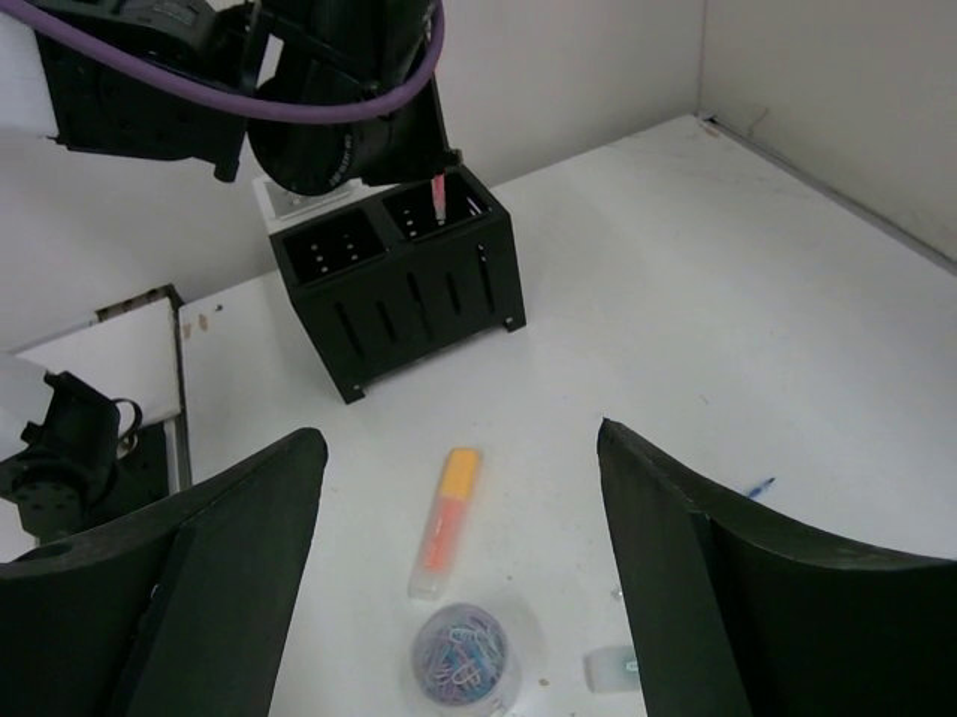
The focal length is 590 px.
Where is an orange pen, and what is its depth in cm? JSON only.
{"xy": [456, 484], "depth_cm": 45.3}
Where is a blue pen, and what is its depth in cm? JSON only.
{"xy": [763, 486], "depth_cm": 42.8}
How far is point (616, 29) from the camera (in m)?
0.712
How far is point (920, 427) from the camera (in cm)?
43.7
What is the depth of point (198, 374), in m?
0.604
